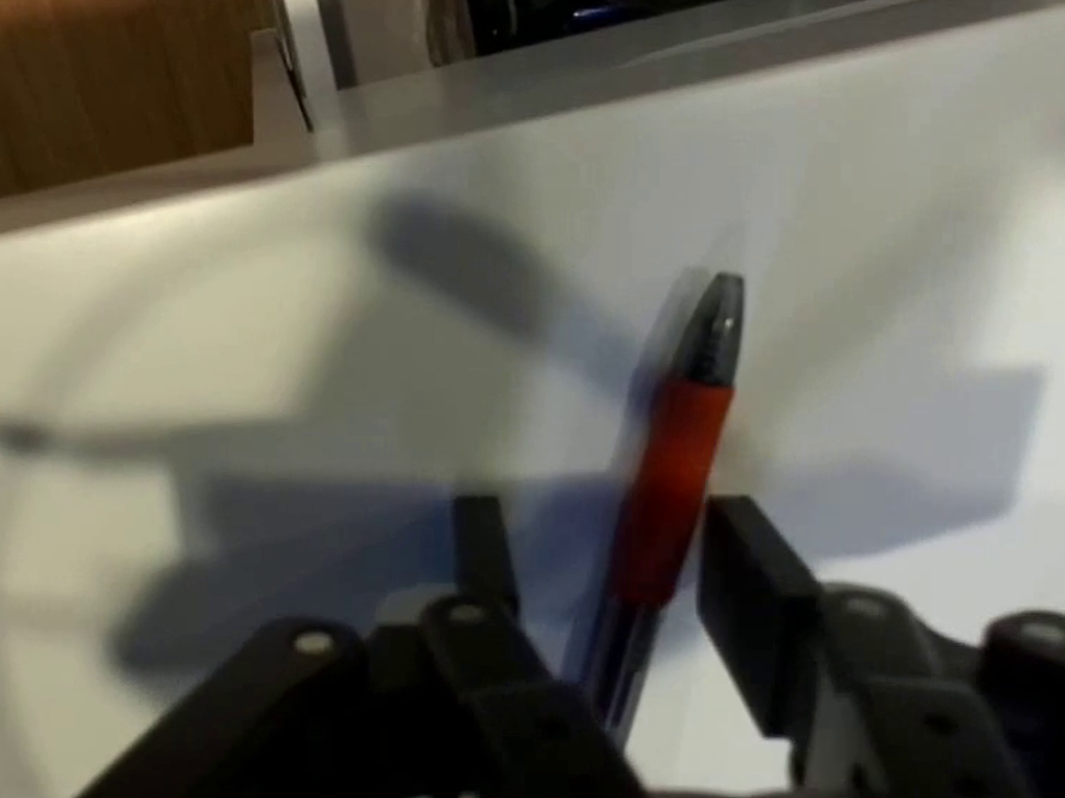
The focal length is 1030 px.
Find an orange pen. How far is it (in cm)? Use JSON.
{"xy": [672, 489], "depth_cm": 16.2}
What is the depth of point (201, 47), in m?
0.82
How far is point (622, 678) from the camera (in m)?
0.18
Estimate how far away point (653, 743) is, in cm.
19.5
